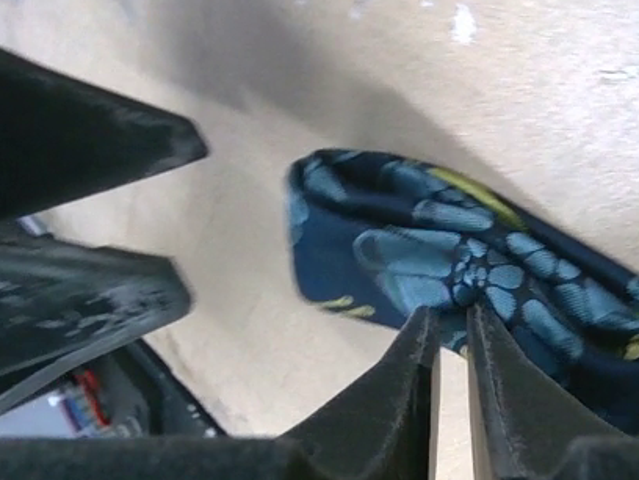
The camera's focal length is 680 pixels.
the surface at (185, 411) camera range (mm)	353
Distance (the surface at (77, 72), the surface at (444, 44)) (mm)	208
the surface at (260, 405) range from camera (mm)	290
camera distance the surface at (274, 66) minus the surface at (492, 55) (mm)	61
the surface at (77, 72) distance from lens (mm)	308
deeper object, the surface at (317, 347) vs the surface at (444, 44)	surface at (317, 347)
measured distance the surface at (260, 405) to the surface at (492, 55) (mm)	197
